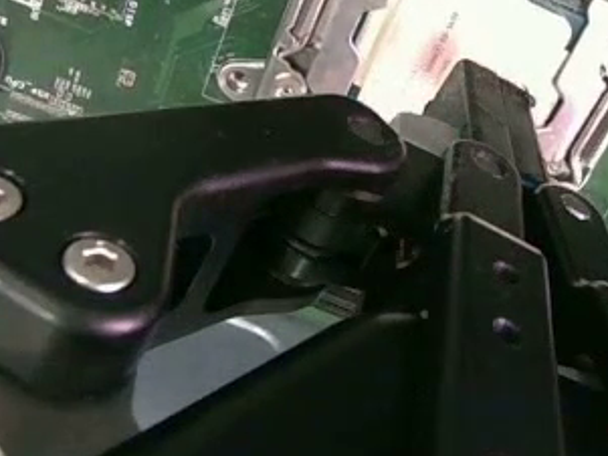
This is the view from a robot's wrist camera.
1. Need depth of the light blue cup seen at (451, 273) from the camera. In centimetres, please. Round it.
I don't see the light blue cup anywhere in the frame.
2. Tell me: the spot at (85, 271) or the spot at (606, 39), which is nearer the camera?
The spot at (85, 271) sits closer.
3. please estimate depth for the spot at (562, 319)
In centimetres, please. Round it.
I'd estimate 10 centimetres.
